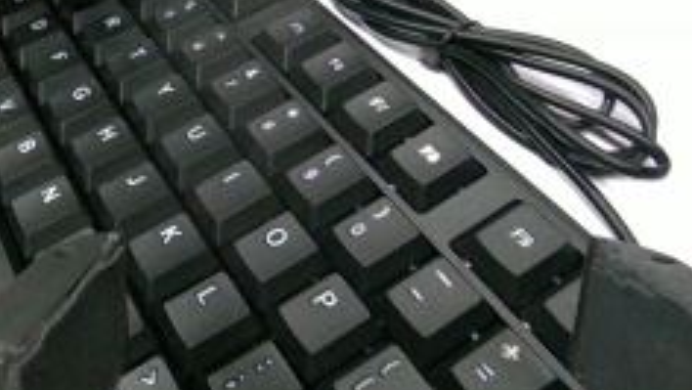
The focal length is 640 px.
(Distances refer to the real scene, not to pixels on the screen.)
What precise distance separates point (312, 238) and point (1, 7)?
136mm

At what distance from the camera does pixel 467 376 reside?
0.375 ft

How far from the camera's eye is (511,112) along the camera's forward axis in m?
0.176

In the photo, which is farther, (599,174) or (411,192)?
(599,174)

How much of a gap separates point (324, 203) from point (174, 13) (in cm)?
8.5

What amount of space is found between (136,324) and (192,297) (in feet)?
0.041

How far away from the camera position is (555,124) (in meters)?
0.168

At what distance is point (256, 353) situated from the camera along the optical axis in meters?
0.119

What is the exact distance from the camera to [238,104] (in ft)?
0.525

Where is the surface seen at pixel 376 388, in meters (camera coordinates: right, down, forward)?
(0.005, 0.035, 0.114)

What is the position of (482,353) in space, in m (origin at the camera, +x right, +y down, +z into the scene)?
(0.024, 0.029, 0.117)

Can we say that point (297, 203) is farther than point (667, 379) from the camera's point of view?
Yes

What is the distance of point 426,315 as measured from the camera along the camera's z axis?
0.122 metres

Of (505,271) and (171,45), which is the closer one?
(505,271)

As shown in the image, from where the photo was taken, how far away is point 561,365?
11.9 cm

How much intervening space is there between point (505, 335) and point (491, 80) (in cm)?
8.6

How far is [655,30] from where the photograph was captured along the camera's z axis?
204mm

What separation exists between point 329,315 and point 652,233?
83 mm

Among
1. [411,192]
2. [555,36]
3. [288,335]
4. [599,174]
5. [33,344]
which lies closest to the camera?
[33,344]

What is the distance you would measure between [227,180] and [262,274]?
0.089ft

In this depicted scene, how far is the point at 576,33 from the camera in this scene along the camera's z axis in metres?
0.205

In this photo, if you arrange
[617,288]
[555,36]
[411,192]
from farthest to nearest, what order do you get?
[555,36], [411,192], [617,288]

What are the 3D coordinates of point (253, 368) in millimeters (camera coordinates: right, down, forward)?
(-17, 33, 117)
